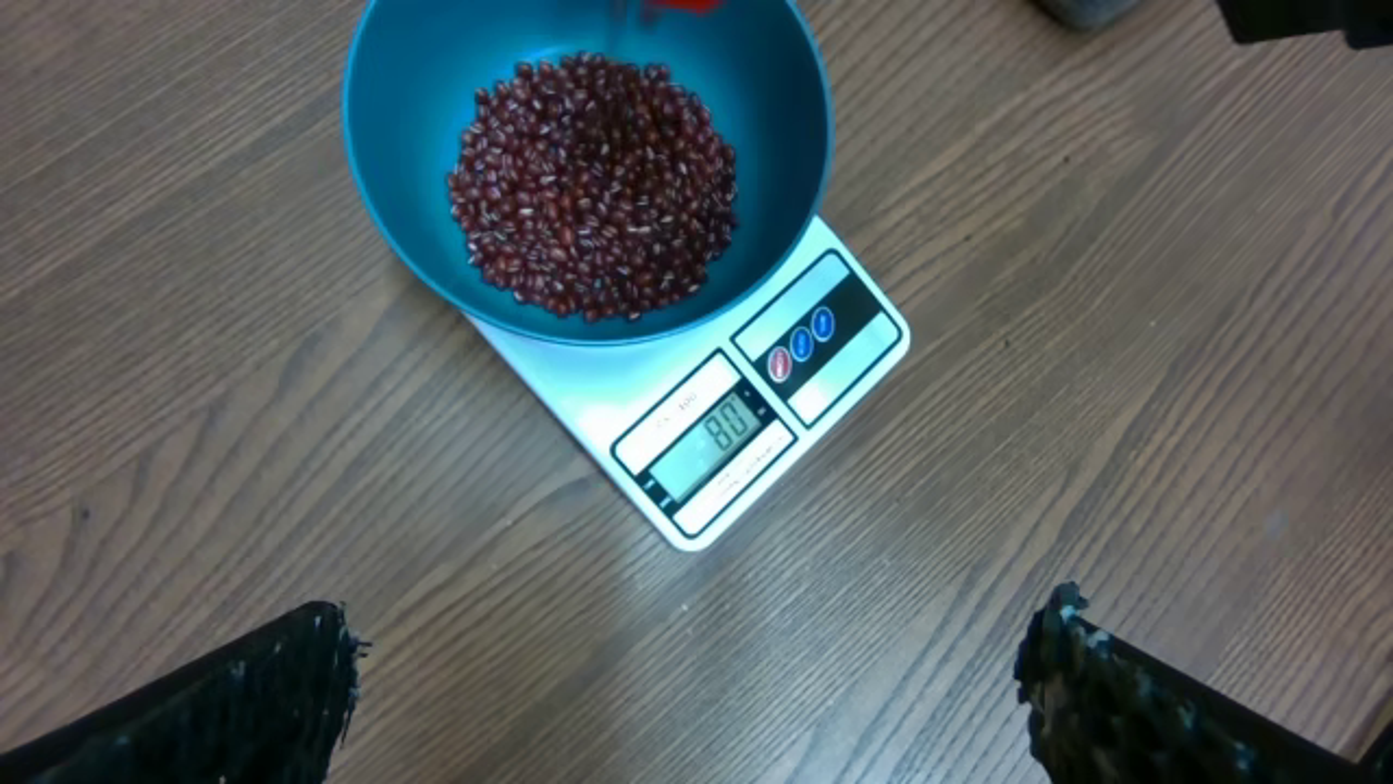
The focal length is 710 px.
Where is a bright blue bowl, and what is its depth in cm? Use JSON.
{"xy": [438, 46], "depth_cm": 27.0}
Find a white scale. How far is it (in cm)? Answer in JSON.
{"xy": [699, 410], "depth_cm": 31.4}
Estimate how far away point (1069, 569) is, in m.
0.35
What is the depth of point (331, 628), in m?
0.09
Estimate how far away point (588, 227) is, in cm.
28.8
